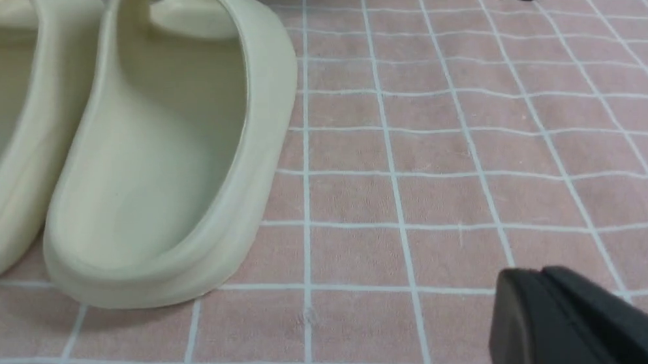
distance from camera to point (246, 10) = 33 centimetres.
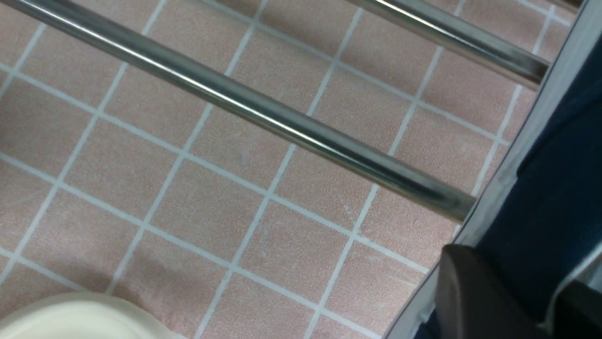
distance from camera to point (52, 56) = 22 centimetres.
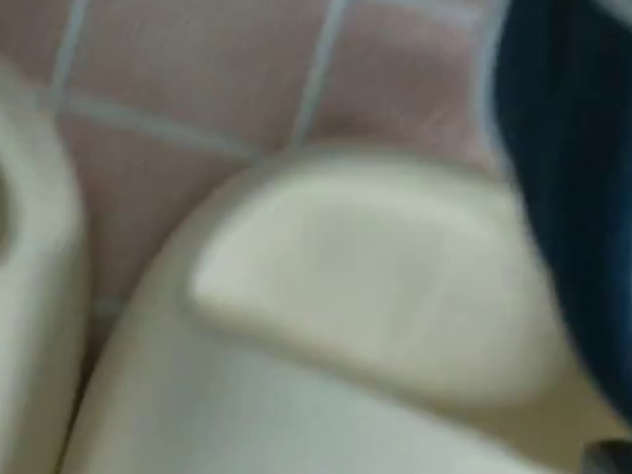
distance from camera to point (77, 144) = 23 centimetres.
